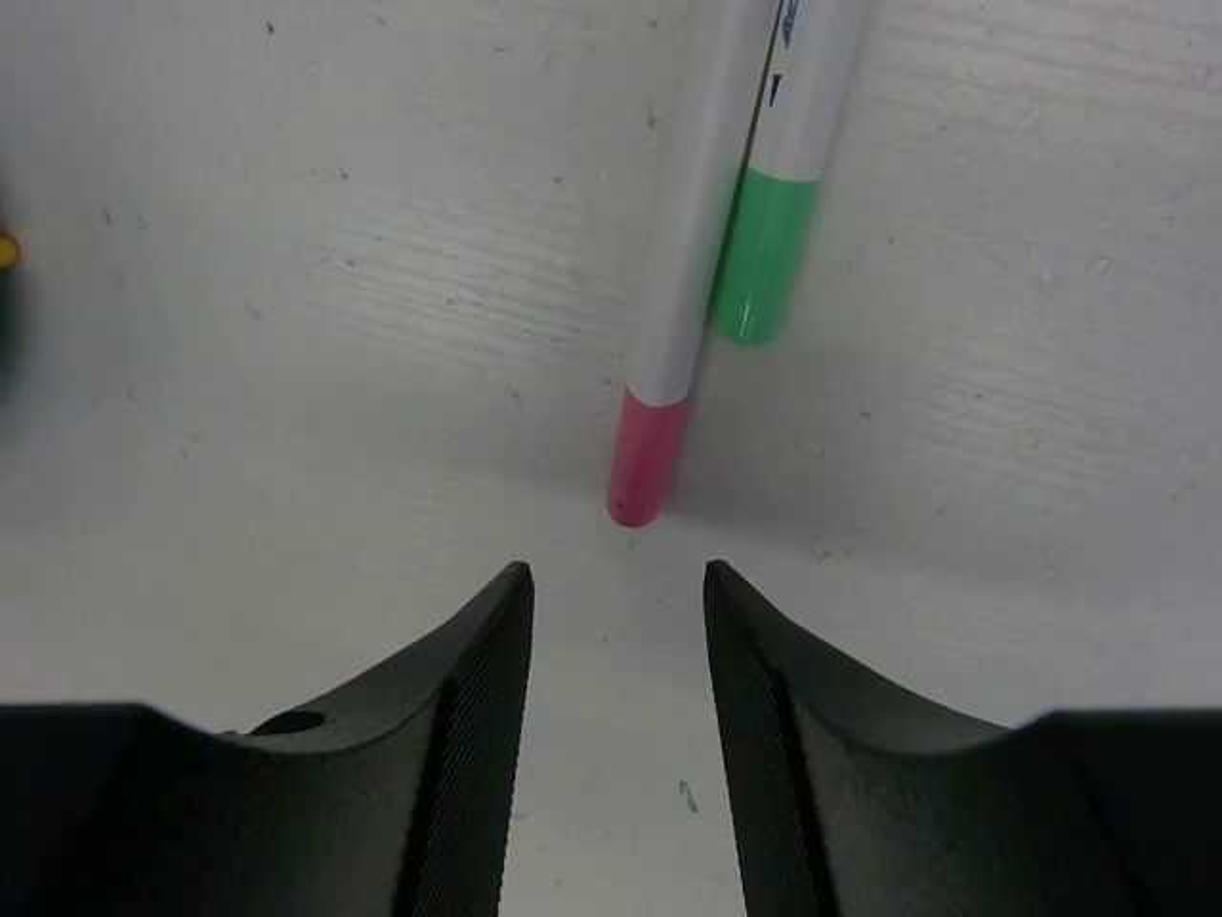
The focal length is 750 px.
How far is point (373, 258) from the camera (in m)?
0.157
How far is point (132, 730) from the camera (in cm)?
3.4
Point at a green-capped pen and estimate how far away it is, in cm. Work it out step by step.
Location: (781, 193)
Edge pixels: (749, 158), (820, 175)
Span in pixels = √((820 − 749)² + (175 − 158)²) = 73 px
True span ≈ 1.2 cm
Distance from the camera = focal length × true span ÷ span in pixels = 750 × 1.2 ÷ 73 = 12.3 cm
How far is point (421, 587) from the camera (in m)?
0.197
